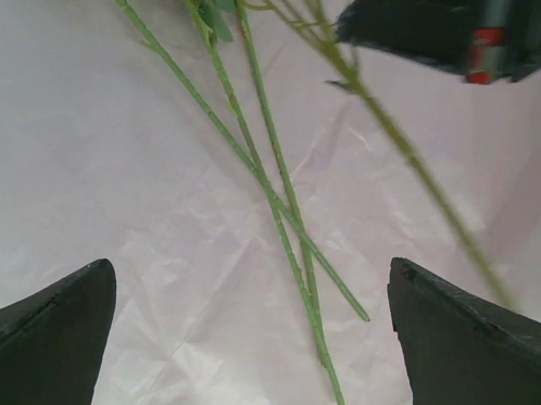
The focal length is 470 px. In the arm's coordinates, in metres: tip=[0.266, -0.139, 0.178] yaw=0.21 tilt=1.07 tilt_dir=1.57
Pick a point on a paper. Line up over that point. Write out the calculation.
Paper: pixel (10, 169)
Going straight down, the gripper lands at: (160, 279)
Offset right in the picture ≈ -0.092 m
Offset up in the picture ≈ 0.066 m
Picture right, in the arm's axes = (cos(yaw), sin(yaw)) = (cos(0.21), sin(0.21)) = (0.978, 0.208)
Picture up, in the arm's axes = (-sin(yaw), cos(yaw)) = (-0.208, 0.978)
Move = offset right × picture right + offset up × picture up = -0.092 × (0.978, 0.208) + 0.066 × (-0.208, 0.978) = (-0.104, 0.045) m
Goal = tip + move = (0.266, -0.139) + (-0.104, 0.045) = (0.162, -0.094) m
Length of the move = √((-0.104)² + 0.045²) = 0.113 m
Lined up before the move (within 0.02 m)? 0.113 ≥ 0.02, so no
